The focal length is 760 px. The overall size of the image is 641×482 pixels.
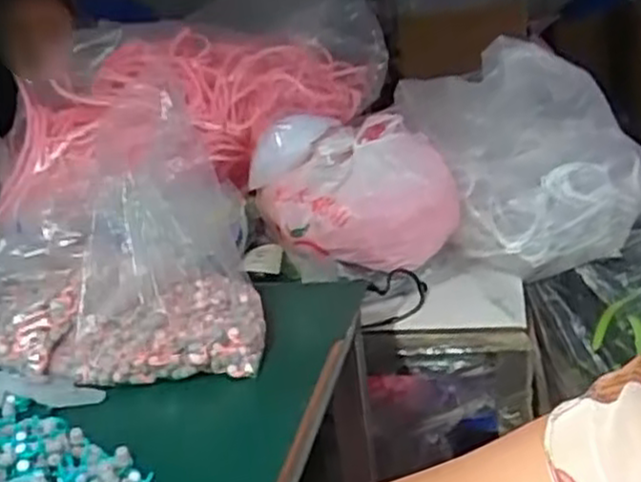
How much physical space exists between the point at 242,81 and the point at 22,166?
0.30m

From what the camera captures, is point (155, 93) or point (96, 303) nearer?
point (96, 303)

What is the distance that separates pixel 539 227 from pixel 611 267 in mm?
108

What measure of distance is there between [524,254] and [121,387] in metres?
0.53

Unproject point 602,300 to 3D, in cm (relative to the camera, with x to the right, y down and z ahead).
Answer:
(35.0, 7.3, 93.3)

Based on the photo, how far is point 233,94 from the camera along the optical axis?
1011 mm

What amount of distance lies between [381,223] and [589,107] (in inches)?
15.32

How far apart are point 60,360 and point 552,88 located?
72.2 cm

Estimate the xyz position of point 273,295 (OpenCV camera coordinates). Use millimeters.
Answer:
(-51, 59, 832)

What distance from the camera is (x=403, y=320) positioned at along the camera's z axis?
91.0cm

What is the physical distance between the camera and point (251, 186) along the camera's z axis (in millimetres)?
1013

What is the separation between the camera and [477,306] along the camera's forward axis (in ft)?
3.08

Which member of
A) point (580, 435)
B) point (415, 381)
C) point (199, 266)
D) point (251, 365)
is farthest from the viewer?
point (415, 381)

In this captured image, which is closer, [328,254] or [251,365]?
[251,365]

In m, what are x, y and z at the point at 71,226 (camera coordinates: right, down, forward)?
(-0.277, -0.016, 0.851)

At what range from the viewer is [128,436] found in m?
0.69

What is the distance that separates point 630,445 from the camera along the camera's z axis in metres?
0.26

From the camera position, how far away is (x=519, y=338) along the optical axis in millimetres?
882

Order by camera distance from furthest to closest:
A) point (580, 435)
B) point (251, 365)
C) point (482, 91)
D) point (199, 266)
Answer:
point (482, 91), point (199, 266), point (251, 365), point (580, 435)

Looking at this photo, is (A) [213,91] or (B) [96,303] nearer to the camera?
(B) [96,303]

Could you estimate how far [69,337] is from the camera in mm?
739

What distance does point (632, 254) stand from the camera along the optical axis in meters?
0.93

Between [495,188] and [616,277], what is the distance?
0.681 feet
